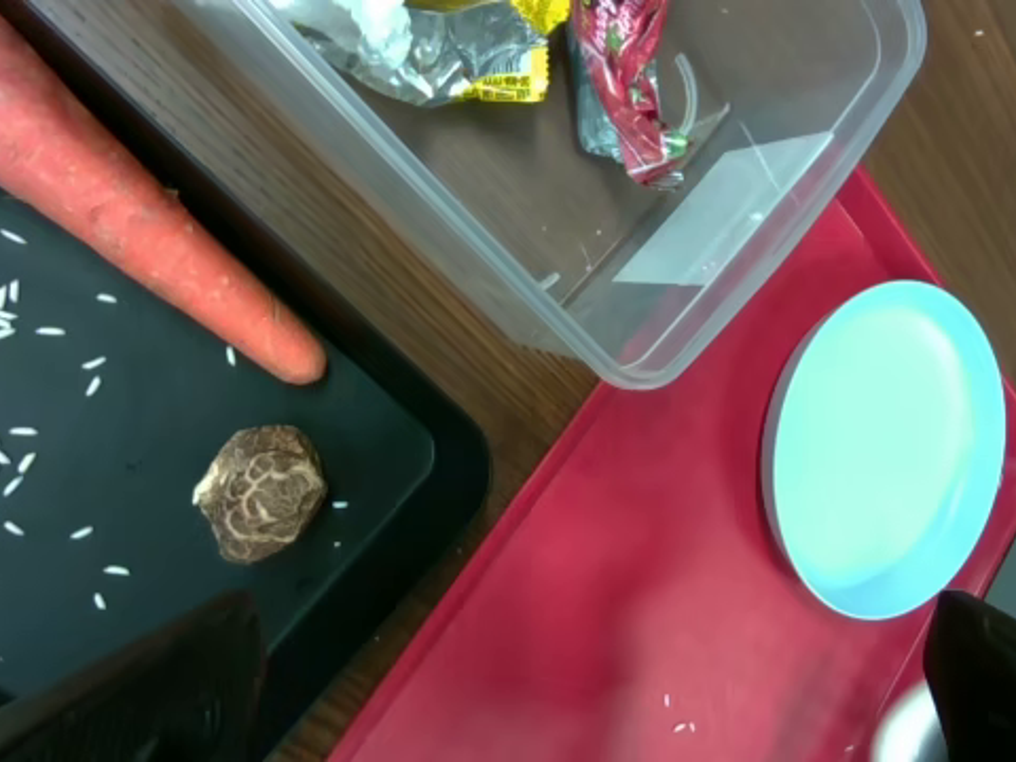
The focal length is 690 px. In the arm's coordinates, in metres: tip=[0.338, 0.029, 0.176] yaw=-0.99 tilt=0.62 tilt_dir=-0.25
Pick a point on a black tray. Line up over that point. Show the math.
Black tray: pixel (125, 443)
Where the gripper would land: (367, 445)
Offset right in the picture ≈ -0.077 m
Offset up in the picture ≈ 0.005 m
Picture right, in the arm's axes = (cos(yaw), sin(yaw)) = (cos(-0.99), sin(-0.99)) = (0.549, -0.836)
Picture up, in the arm's axes = (-sin(yaw), cos(yaw)) = (0.836, 0.549)
Move = offset right · picture right + offset up · picture up = -0.077 · (0.549, -0.836) + 0.005 · (0.836, 0.549) = (-0.038, 0.067) m
New position = tip + move = (0.338, 0.029) + (-0.038, 0.067) = (0.300, 0.096) m
Length of the move = √((-0.038)² + 0.067²) = 0.077 m
Lined up before the move (within 0.02 m)? 0.077 ≥ 0.02, so no
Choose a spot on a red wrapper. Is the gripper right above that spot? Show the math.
Red wrapper: pixel (621, 60)
Where the gripper would land: (367, 445)
Offset right in the picture ≈ 0.098 m
Offset up in the picture ≈ 0.157 m
Picture right, in the arm's axes = (cos(yaw), sin(yaw)) = (cos(-0.99), sin(-0.99)) = (0.549, -0.836)
Picture up, in the arm's axes = (-sin(yaw), cos(yaw)) = (0.836, 0.549)
Move = offset right · picture right + offset up · picture up = 0.098 · (0.549, -0.836) + 0.157 · (0.836, 0.549) = (0.185, 0.004) m
New position = tip + move = (0.338, 0.029) + (0.185, 0.004) = (0.523, 0.033) m
Length of the move = √(0.185² + 0.004²) = 0.185 m
Lined up (within 0.02 m)? 0.185 ≥ 0.02, so no
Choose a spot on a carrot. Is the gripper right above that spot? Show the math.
Carrot: pixel (9, 123)
Where the gripper would land: (367, 445)
Offset right in the picture ≈ -0.096 m
Offset up in the picture ≈ 0.095 m
Picture right, in the arm's axes = (cos(yaw), sin(yaw)) = (cos(-0.99), sin(-0.99)) = (0.549, -0.836)
Picture up, in the arm's axes = (-sin(yaw), cos(yaw)) = (0.836, 0.549)
Move = offset right · picture right + offset up · picture up = -0.096 · (0.549, -0.836) + 0.095 · (0.836, 0.549) = (0.027, 0.132) m
New position = tip + move = (0.338, 0.029) + (0.027, 0.132) = (0.365, 0.161) m
Length of the move = √(0.027² + 0.132²) = 0.135 m
Lined up (within 0.02 m)? 0.135 ≥ 0.02, so no
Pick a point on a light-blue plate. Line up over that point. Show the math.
Light-blue plate: pixel (883, 432)
Where the gripper would land: (367, 445)
Offset right in the picture ≈ 0.283 m
Offset up in the picture ≈ -0.009 m
Picture right, in the arm's axes = (cos(yaw), sin(yaw)) = (cos(-0.99), sin(-0.99)) = (0.549, -0.836)
Picture up, in the arm's axes = (-sin(yaw), cos(yaw)) = (0.836, 0.549)
Move = offset right · picture right + offset up · picture up = 0.283 · (0.549, -0.836) + (-0.009) · (0.836, 0.549) = (0.148, -0.242) m
New position = tip + move = (0.338, 0.029) + (0.148, -0.242) = (0.486, -0.213) m
Length of the move = √(0.148² + (-0.242)²) = 0.284 m
Lined up before the move (within 0.02 m)? 0.284 ≥ 0.02, so no
